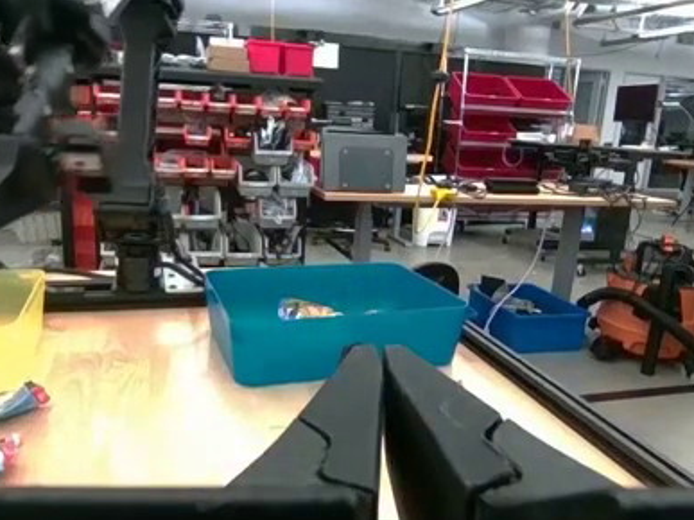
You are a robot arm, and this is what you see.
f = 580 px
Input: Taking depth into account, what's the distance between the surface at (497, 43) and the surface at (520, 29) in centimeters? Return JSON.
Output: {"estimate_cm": 23}
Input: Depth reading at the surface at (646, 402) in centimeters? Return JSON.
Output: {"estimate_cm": 228}
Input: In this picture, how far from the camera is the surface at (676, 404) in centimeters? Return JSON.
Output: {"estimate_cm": 228}
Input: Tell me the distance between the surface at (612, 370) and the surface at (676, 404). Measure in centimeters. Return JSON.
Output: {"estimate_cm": 31}
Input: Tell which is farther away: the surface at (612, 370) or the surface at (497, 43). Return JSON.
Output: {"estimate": "surface at (497, 43)"}
